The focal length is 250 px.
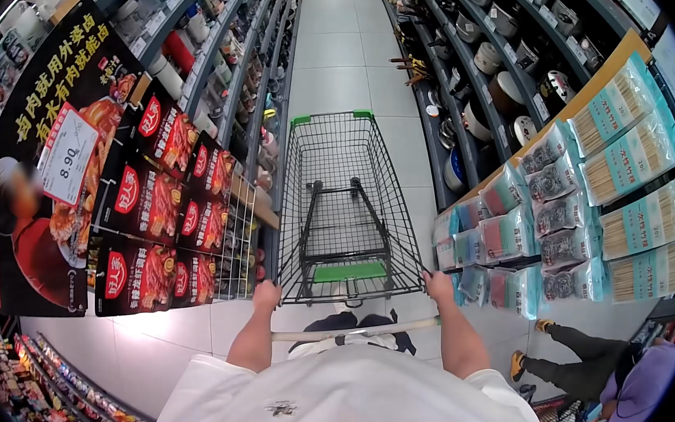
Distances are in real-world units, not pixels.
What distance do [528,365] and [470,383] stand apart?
1.812m

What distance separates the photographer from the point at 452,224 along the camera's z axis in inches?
46.06

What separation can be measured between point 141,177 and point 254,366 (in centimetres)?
41.7

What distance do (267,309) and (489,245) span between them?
2.438 ft

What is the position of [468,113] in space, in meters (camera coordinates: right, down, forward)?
(0.738, -0.534, 1.180)

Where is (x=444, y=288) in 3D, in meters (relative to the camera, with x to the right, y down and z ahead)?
(0.296, 0.214, 0.621)

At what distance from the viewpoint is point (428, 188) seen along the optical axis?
1.756m

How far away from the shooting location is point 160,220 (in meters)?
0.443

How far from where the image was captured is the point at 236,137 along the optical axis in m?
1.094

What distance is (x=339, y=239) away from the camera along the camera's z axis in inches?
47.55

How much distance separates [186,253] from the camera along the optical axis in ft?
1.924

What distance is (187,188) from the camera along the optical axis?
22.42 inches

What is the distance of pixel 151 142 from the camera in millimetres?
411

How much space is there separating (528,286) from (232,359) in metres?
0.775

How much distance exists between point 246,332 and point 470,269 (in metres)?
0.915

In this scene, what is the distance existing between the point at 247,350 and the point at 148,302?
251mm

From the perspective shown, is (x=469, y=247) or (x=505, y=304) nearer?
(x=505, y=304)

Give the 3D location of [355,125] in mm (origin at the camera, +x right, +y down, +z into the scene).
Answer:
(84, -385, 1082)

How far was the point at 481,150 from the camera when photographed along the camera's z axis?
1.196 m
